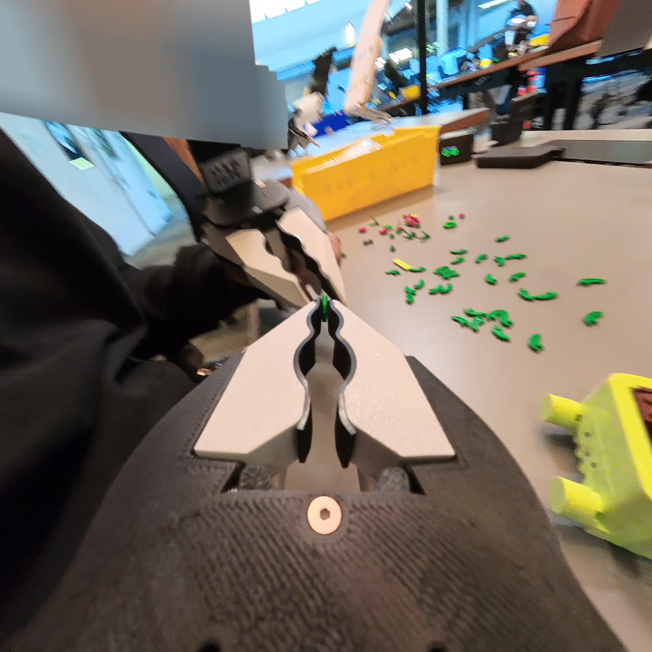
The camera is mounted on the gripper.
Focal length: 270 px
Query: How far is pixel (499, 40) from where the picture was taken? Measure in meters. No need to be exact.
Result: 2.08 m.
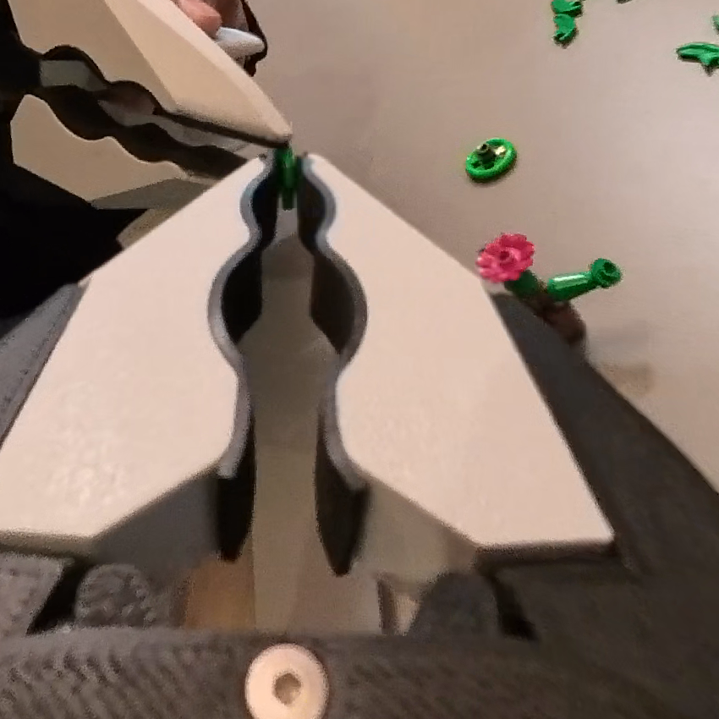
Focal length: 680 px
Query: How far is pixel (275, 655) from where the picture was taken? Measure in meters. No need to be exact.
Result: 0.06 m.
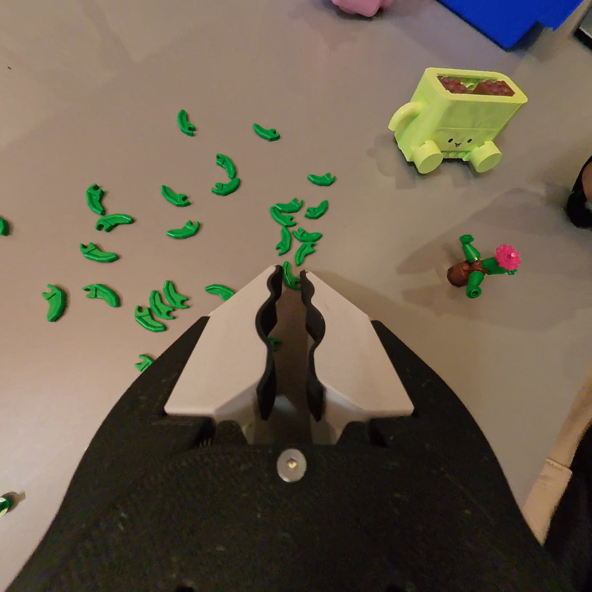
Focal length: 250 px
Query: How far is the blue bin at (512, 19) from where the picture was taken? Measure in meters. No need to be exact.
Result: 0.22 m.
